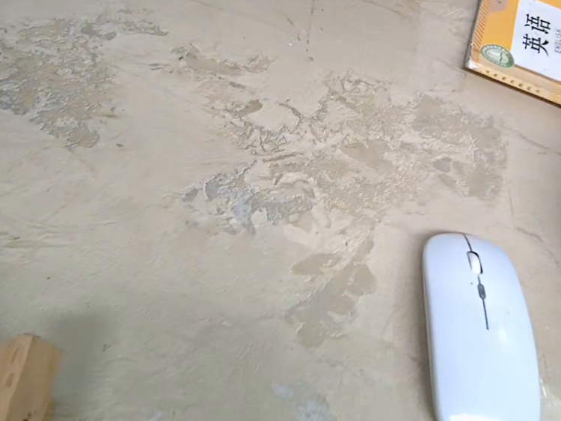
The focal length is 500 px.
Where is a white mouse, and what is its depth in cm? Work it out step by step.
Position in the image: (478, 320)
Edges: (428, 349), (532, 338)
Span in the image = √((532 - 428)² + (349 - 338)²) = 105 px
Actual span ≈ 5.5 cm
Depth = focal length × actual span / span in the image = 500 × 5.5 / 105 = 26.2 cm
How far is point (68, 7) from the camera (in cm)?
37.1
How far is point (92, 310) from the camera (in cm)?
25.1
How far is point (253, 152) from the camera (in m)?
0.324
